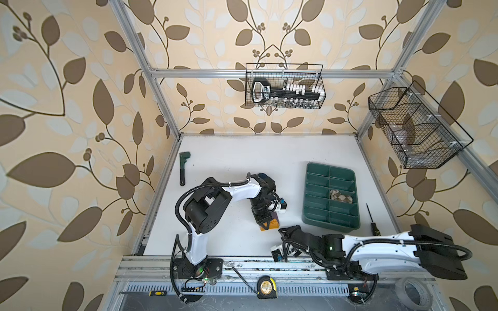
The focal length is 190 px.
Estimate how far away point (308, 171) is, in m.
0.95
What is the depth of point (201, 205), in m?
0.52
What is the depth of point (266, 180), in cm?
79.0
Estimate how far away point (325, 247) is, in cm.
61.4
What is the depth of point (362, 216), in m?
0.89
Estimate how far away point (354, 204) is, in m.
0.86
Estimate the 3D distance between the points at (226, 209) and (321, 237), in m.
0.34
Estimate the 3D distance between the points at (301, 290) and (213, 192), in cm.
51.7
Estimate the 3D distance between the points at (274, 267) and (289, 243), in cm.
14.4
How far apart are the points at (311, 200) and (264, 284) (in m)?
0.39
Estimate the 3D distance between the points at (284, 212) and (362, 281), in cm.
34.7
